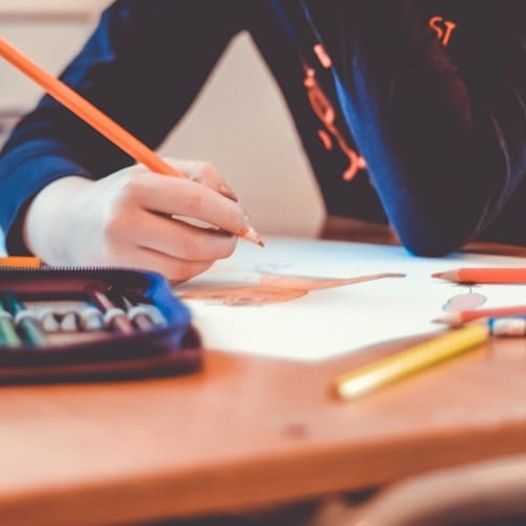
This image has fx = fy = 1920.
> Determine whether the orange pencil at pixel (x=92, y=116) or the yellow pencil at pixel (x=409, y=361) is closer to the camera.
yellow pencil
